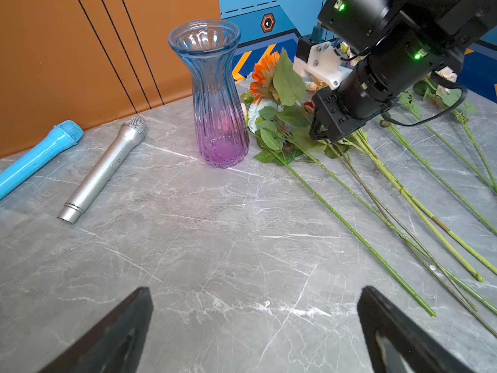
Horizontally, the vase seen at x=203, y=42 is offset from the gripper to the left.
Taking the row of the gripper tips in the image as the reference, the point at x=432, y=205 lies above it.
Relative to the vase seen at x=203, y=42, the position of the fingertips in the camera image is lower.
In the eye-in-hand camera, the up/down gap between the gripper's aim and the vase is 106 mm up.
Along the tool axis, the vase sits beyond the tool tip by 317 mm.
